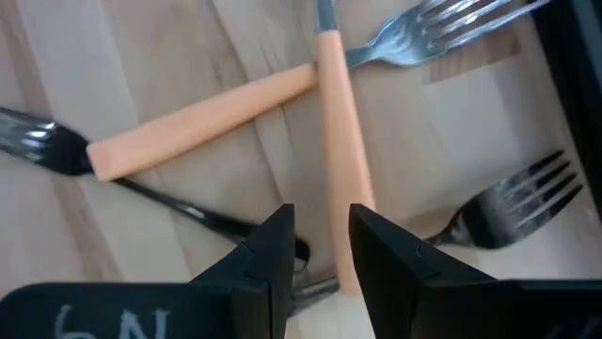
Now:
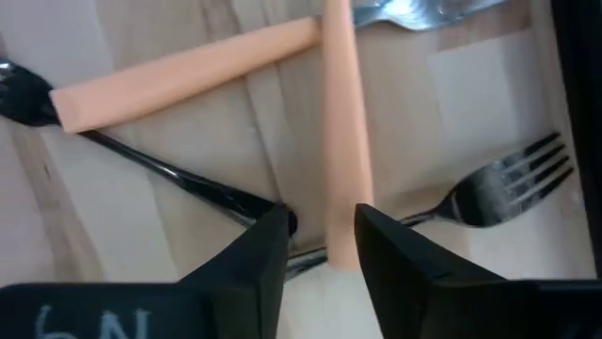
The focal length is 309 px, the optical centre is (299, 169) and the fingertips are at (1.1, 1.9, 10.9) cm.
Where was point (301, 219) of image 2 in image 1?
[313, 251]
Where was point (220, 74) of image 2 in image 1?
[231, 119]
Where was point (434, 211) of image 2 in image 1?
[441, 235]
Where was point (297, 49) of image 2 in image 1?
[298, 92]
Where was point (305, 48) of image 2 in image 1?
[305, 91]
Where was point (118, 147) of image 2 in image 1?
[145, 191]
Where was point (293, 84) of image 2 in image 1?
[297, 123]
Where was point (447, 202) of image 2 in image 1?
[454, 225]
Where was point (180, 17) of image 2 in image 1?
[194, 72]
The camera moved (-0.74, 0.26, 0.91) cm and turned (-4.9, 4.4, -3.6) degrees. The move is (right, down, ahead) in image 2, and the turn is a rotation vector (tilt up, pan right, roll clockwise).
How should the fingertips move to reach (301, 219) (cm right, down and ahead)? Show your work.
Same point in image 1: (313, 251)
Lens distortion: small
Without the rotation = (313, 251) rotated by (4.9, -4.4, 3.6) degrees = (285, 223)
Shift in x = 285 - 301 = -16 px
Pixels from centre = 285 - 299 = -14 px
Depth = (focal length · move right - pixels from centre · move ahead) / shift = (309 · (-0.74) - (-14) · 0.91) / (-16) = (-228.66 - (-12.74)) / (-16) = -215.92 / (-16) = 13.5 cm
Right of the camera = (x - centre x) · depth / focal length = (301 - 299) · 13.5 / 309 = 0.1 cm
Down from the camera = (y - centre y) · depth / focal length = (219 - 169) · 13.5 / 309 = 2.2 cm
Offset = (right, down, depth) - fingertips = (0.1, 2.2, 13.5) - (1.1, 1.9, 10.9) = (-1.0, 0.3, 2.6) cm
Is that point where the fingertips would close? no
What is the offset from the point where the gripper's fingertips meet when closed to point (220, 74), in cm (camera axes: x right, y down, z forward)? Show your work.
Same point in image 1: (231, 119)
Lens distortion: small
Without the rotation = (231, 119) rotated by (4.9, -4.4, 3.6) degrees = (208, 85)
Shift in x = 208 - 220 = -12 px
Pixels from centre = 208 - 299 = -91 px
Depth = (focal length · move right - pixels from centre · move ahead) / shift = (309 · (-0.74) - (-91) · 0.91) / (-12) = (-228.66 - (-82.81)) / (-12) = -145.85 / (-12) = 12.2 cm
Right of the camera = (x - centre x) · depth / focal length = (220 - 299) · 12.2 / 309 = -3.1 cm
Down from the camera = (y - centre y) · depth / focal length = (74 - 169) · 12.2 / 309 = -3.8 cm
Offset = (right, down, depth) - fingertips = (-3.1, -3.8, 12.2) - (1.1, 1.9, 10.9) = (-4.2, -5.7, 1.3) cm
Is that point where the fingertips would close? no
